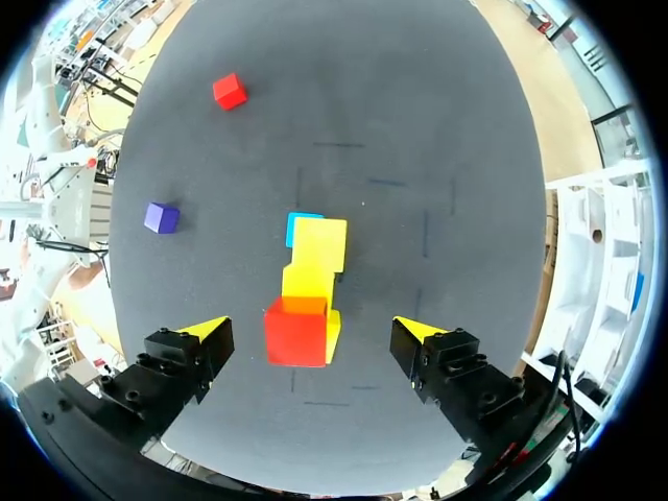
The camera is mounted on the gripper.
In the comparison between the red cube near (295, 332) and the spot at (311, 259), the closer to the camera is the red cube near (295, 332).
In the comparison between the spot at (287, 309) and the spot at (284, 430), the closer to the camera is the spot at (287, 309).
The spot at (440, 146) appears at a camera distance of 7.8 inches.
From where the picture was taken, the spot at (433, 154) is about 7.8 inches away.
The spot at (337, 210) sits 8.3 inches from the camera.
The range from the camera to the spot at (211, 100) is 8.6 inches.
